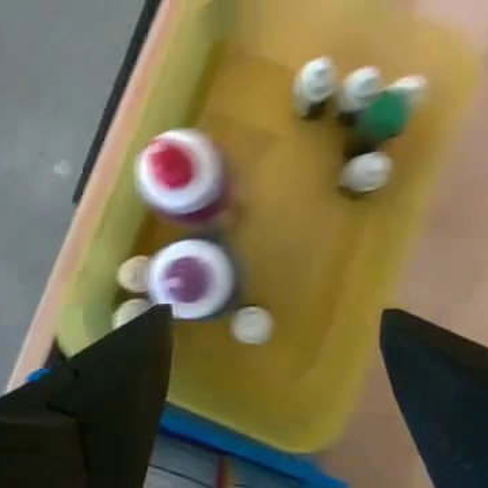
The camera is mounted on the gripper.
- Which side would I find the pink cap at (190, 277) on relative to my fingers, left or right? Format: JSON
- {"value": "left"}
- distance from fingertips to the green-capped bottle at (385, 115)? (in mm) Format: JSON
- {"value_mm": 117}
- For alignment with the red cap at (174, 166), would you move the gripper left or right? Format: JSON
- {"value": "left"}
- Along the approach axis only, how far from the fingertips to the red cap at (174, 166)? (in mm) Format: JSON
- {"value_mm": 49}
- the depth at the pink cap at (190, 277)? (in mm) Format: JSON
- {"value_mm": 147}
